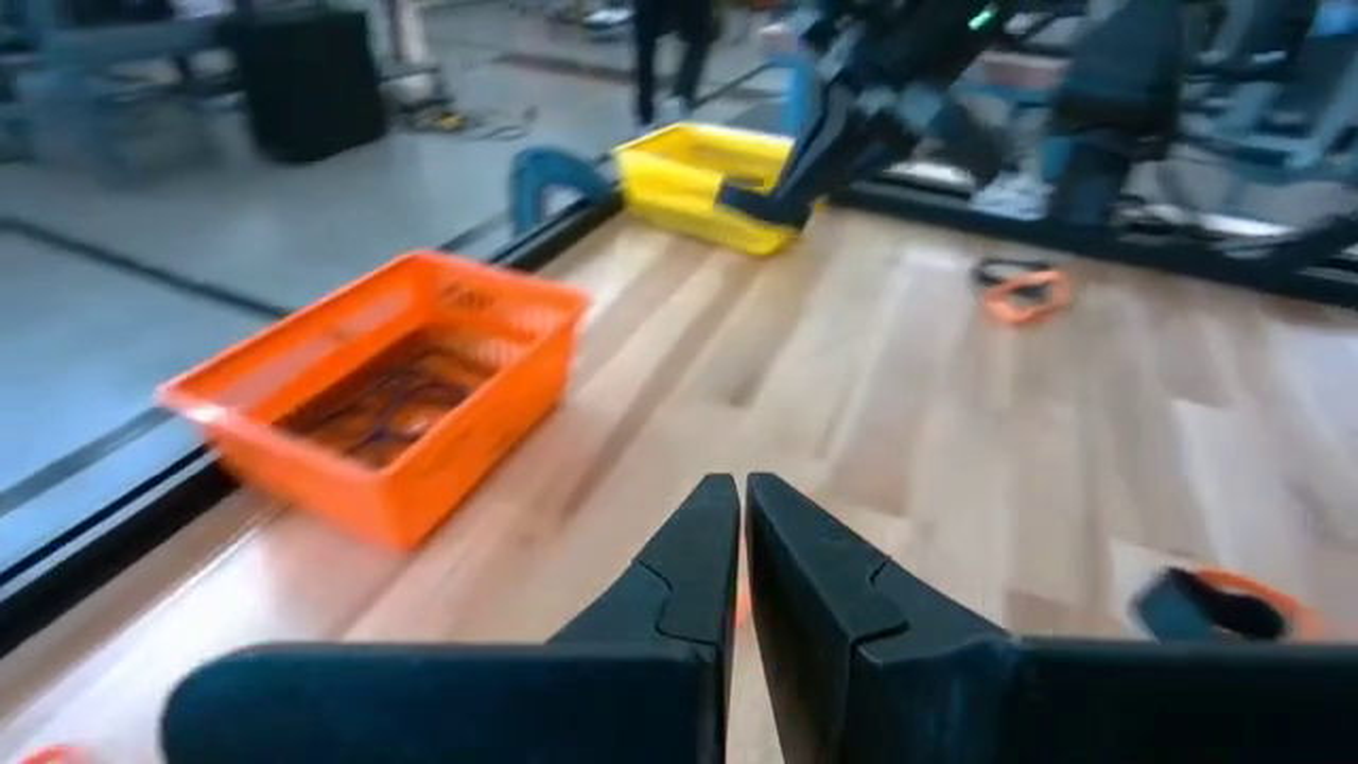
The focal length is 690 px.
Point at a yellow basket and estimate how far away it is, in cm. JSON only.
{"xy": [747, 155], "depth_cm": 59.6}
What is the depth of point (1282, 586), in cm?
29.0
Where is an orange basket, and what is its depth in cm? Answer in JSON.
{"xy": [366, 406], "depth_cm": 34.0}
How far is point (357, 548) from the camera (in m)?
0.28
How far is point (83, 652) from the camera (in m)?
0.23
